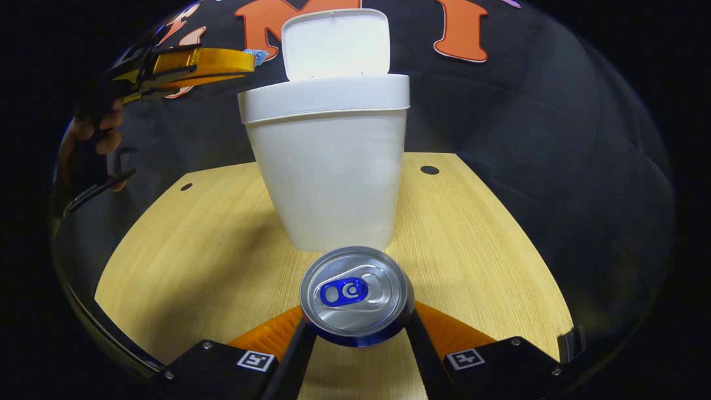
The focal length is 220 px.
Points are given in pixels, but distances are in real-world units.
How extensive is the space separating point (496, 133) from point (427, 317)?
67.6 cm

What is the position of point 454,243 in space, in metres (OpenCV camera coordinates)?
(0.168, 0.081, 0.323)

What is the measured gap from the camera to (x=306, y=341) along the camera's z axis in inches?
3.86

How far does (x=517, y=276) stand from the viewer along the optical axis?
244 mm

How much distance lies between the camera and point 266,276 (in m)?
0.271

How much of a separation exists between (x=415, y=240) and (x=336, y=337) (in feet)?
0.893

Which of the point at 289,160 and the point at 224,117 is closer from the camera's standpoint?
the point at 289,160

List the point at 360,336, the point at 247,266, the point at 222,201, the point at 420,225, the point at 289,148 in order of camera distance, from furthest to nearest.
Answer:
the point at 222,201 > the point at 420,225 > the point at 247,266 > the point at 289,148 > the point at 360,336

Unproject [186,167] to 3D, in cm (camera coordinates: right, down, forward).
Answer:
(-70.2, -17.1, 65.7)

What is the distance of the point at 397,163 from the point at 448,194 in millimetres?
262

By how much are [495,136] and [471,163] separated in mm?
149

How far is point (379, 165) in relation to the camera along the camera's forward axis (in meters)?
0.233

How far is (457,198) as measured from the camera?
43.4 cm

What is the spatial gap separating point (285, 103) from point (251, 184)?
1.274 ft

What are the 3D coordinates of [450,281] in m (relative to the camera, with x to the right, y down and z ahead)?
(0.137, 0.130, 0.260)

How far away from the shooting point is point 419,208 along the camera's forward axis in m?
0.409

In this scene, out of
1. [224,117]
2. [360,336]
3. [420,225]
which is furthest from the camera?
[224,117]

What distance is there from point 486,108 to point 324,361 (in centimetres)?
74.4

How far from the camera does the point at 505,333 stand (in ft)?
0.553

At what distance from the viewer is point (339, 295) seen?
0.102 meters

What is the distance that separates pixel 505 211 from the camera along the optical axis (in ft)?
1.258

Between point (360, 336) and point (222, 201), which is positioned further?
point (222, 201)

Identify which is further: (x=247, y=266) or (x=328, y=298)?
(x=247, y=266)
